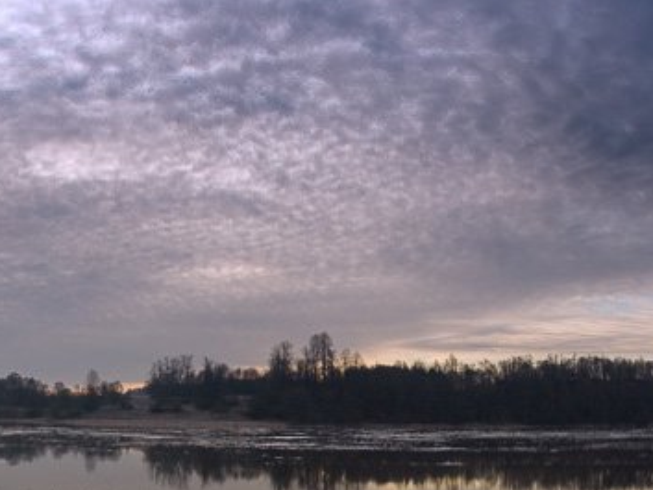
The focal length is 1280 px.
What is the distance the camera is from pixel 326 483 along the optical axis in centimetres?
3126

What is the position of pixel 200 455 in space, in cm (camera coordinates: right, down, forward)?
(-453, 757, 4561)

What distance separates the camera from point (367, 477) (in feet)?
111

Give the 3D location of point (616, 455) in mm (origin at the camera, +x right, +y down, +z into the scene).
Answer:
(10977, 8039, 48817)

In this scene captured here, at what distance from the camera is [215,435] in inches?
2843

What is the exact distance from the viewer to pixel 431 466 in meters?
39.8

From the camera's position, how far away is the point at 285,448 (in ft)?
177

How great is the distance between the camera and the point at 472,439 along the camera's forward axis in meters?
69.6

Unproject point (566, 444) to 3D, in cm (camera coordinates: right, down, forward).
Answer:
(1146, 962, 6156)

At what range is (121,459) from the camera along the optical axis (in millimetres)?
42423

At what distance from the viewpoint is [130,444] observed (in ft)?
184

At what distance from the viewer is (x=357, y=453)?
48.9m
